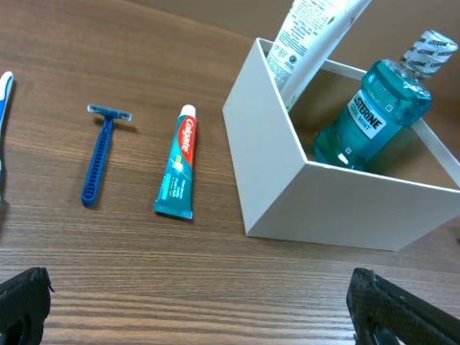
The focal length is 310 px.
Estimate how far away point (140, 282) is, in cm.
22.9
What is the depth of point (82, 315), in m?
0.202
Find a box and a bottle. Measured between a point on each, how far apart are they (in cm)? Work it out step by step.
Box: pixel (311, 201), depth ≈ 24.8 cm
Bottle: pixel (390, 102), depth ≈ 30.7 cm
Gap in the image plane ≈ 13.7 cm
Depth gap = 30.7 - 24.8 = 5.9 cm
Total distance = √(gap in the image plane² + depth gap²) = √(13.7² + 5.9²) = 14.9 cm
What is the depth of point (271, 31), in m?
0.603
